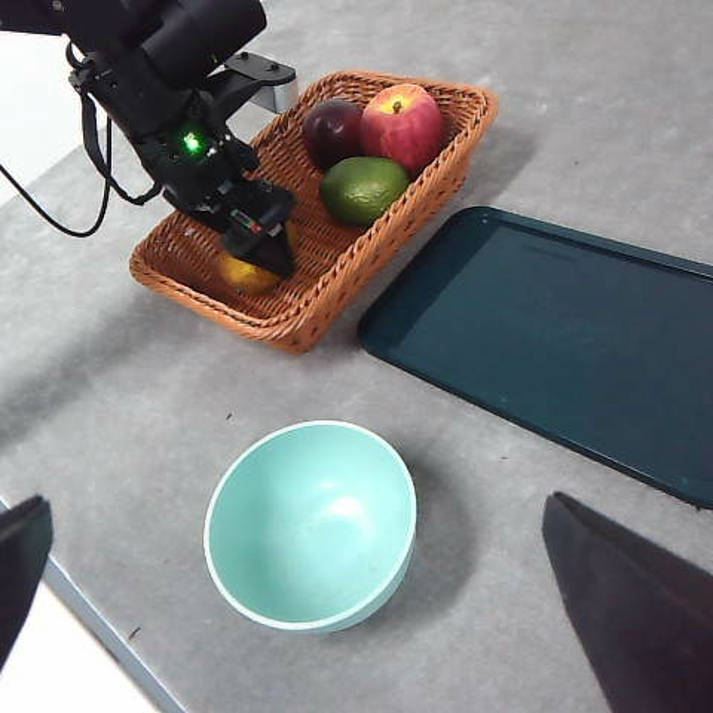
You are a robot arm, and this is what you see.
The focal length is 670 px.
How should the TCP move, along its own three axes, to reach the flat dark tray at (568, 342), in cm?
17.7 centimeters right, then 8.0 centimeters down, then 30.9 centimeters forward
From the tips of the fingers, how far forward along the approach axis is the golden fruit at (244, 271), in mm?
Around 417 millimeters
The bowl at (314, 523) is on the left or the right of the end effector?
Right
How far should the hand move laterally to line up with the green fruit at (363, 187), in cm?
5.1 centimeters right
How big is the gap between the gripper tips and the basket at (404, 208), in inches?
Around 15.6 inches
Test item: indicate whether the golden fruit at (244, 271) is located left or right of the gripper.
Left
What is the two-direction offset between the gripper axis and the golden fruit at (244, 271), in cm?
4.2 centimeters left, then 5.9 centimeters down
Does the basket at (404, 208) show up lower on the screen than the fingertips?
No
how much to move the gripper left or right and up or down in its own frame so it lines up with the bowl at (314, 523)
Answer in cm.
1.0 centimeters right, then 17.6 centimeters down
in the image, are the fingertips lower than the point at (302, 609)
No
